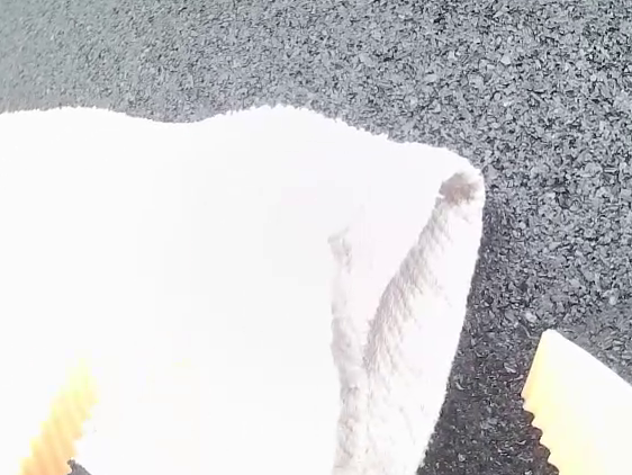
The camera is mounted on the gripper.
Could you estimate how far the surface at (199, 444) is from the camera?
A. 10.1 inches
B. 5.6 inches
B
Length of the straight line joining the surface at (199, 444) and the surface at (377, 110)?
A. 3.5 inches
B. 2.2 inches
A
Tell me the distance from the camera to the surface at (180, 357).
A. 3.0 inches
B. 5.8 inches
B
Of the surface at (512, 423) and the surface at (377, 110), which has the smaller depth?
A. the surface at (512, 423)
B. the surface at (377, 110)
A
